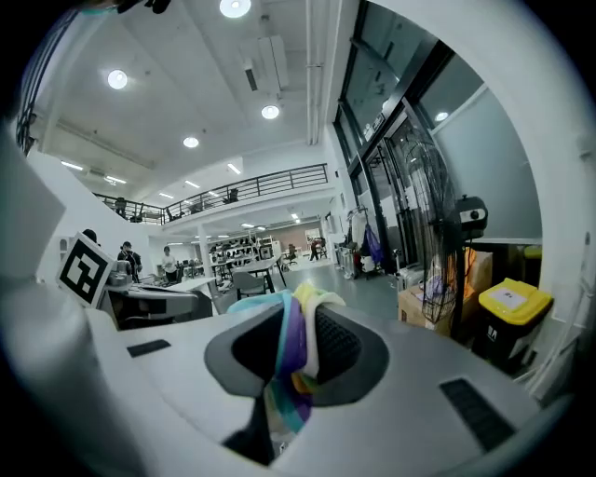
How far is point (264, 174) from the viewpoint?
5.413m

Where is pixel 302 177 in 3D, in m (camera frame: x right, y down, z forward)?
(0.099, -2.100, 5.289)

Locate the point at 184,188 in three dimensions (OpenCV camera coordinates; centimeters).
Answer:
(-558.2, -208.0, 560.3)

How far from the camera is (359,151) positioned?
2811mm

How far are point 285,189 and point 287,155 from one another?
160.8 cm

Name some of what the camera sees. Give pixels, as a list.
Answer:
- cloth [291,347]

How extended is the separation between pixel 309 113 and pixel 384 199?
145.77 inches

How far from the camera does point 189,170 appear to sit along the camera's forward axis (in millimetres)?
5131

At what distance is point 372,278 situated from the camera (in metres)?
2.741

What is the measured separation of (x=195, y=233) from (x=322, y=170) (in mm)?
6171

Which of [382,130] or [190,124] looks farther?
[190,124]

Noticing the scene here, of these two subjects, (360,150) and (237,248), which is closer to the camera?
(360,150)

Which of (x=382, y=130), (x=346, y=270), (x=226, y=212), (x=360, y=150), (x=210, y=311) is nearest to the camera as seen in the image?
(x=210, y=311)

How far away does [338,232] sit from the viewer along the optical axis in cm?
511.5

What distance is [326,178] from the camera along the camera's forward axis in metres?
5.257

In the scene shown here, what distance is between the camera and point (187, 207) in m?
5.389

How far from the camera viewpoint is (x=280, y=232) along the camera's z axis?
20.633ft

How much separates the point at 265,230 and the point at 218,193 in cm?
265.4
